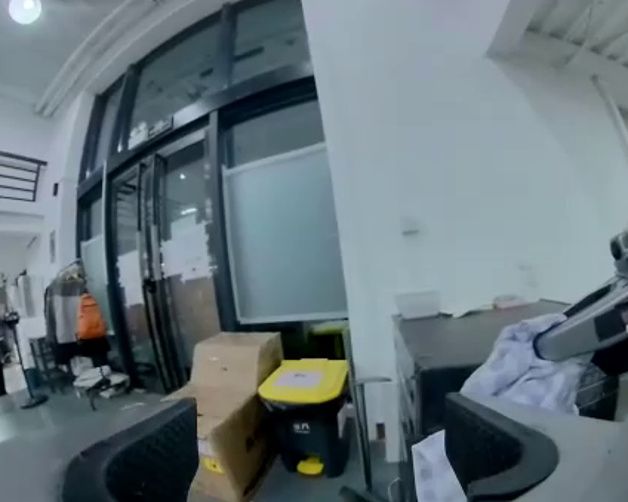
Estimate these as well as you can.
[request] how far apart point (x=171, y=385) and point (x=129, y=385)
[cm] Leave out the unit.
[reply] 70
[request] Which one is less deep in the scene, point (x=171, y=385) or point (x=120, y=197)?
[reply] point (x=171, y=385)
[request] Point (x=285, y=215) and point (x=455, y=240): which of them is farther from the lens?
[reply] point (x=285, y=215)
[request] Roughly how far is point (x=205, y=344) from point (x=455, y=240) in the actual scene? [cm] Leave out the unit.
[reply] 153
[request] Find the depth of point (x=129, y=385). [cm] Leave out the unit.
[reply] 182
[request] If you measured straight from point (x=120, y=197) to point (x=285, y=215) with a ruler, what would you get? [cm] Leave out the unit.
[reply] 202
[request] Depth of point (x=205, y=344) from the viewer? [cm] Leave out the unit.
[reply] 121
